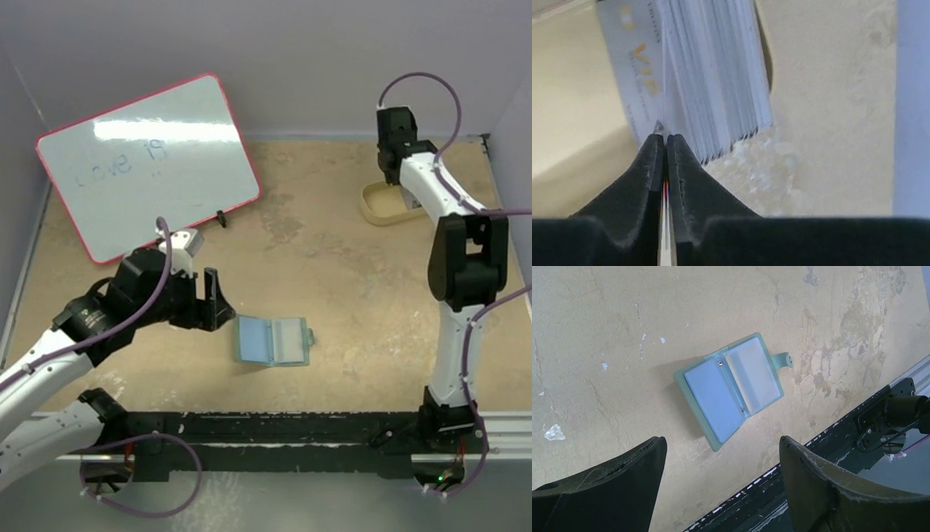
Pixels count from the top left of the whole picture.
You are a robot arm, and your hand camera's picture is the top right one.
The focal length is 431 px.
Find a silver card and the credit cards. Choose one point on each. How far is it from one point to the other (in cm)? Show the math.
Silver card: at (630, 51), depth ~ 21.1 cm
Credit cards: at (717, 61), depth ~ 20.1 cm
Offset in the image plane ~ 4.1 cm
Depth offset = 21.1 - 20.1 = 1.0 cm
Straight-line distance = sqrt(offset in the image plane**2 + depth offset**2) = sqrt(4.1**2 + 1.0**2) = 4.2 cm
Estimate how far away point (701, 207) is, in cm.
8.4
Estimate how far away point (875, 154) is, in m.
0.35
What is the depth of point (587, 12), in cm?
22.9
